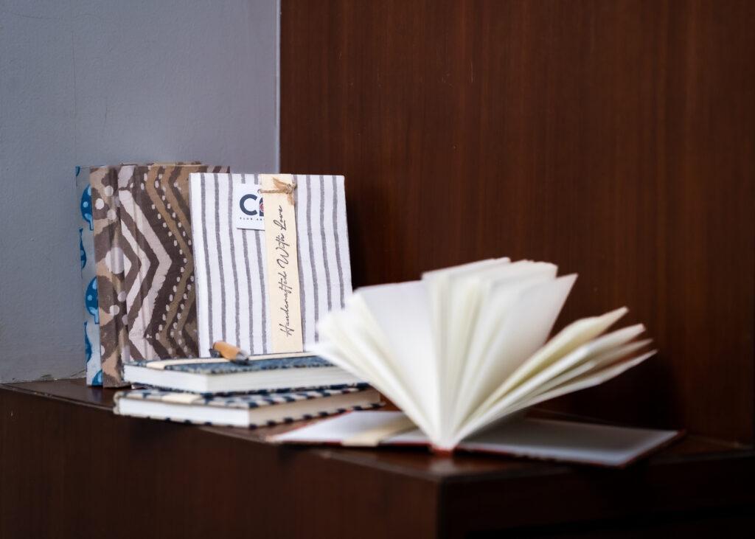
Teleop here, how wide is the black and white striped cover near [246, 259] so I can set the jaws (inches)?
I'd say 6.4 inches.
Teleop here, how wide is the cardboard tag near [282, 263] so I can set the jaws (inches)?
I'd say 1.1 inches.
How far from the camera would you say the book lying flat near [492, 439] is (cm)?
Approximately 94.7 centimetres.
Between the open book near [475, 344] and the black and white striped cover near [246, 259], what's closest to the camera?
That would be the open book.
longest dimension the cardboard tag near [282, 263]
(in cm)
I make the cardboard tag near [282, 263] about 16.2 centimetres.
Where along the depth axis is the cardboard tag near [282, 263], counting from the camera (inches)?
Roughly 49.7 inches from the viewpoint.
